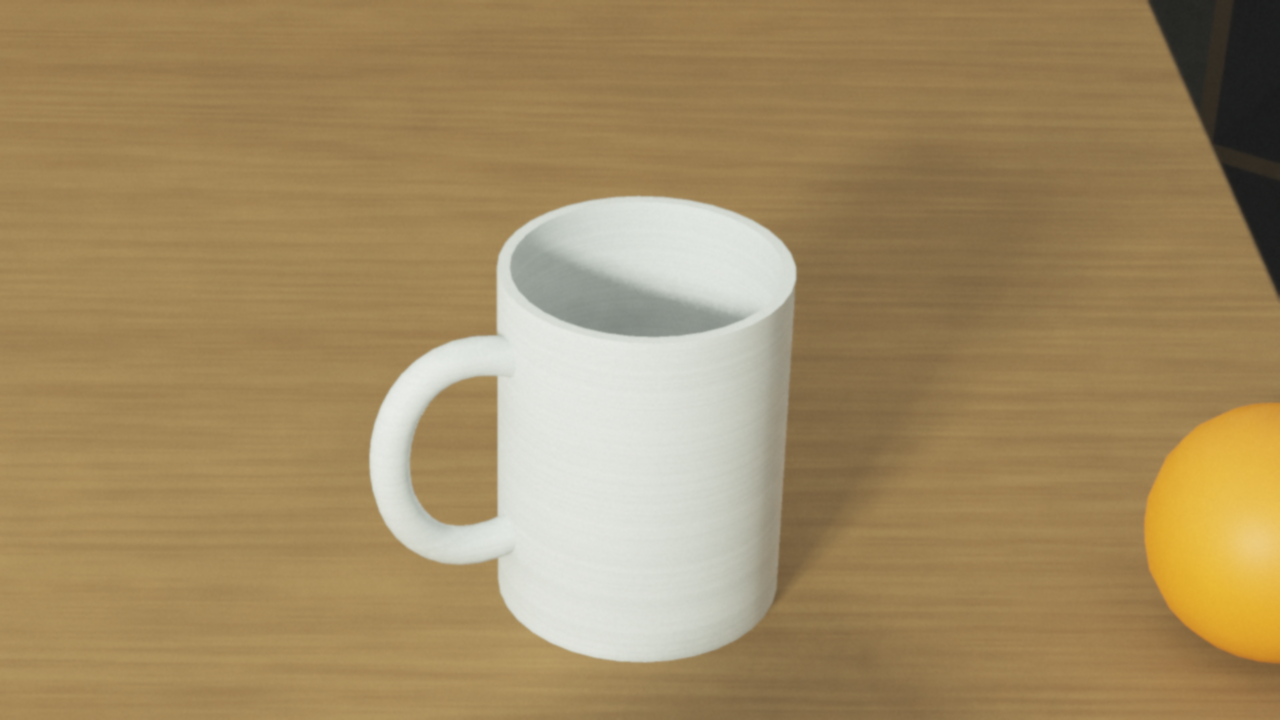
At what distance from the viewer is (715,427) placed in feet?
2.229

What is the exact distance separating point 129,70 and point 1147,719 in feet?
1.590

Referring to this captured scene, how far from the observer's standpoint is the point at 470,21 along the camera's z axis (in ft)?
3.444

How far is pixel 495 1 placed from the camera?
3.499 ft

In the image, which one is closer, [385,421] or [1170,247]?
[385,421]

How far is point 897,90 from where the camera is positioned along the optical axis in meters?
1.007

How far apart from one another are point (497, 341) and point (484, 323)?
6.78 inches

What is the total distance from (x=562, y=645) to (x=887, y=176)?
29.0 cm

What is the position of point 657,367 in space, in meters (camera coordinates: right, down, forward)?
(0.004, 0.002, 0.665)

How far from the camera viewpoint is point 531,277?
0.716 meters

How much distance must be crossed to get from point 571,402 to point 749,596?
0.081m

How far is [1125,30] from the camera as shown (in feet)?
3.470

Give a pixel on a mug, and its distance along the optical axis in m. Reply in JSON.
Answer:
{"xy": [621, 428], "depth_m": 0.675}

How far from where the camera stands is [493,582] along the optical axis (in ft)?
2.428

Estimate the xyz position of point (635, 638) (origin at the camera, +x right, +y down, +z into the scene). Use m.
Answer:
(-0.001, 0.072, 0.708)

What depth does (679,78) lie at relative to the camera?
3.318 ft

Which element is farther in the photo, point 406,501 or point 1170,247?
point 1170,247

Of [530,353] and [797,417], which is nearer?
[530,353]
